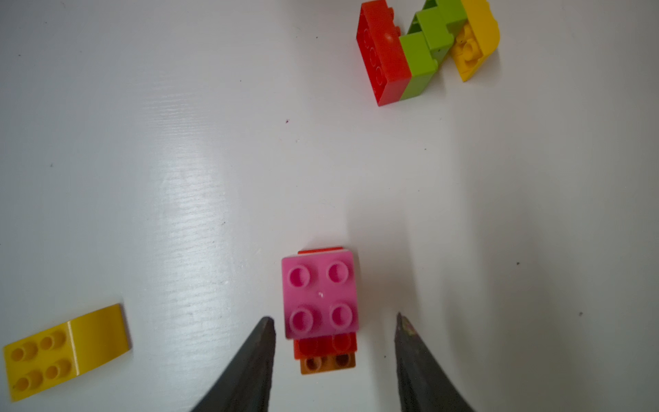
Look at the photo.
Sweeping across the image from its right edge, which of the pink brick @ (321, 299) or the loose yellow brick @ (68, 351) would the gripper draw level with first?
The pink brick

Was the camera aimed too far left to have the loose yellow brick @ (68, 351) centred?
No

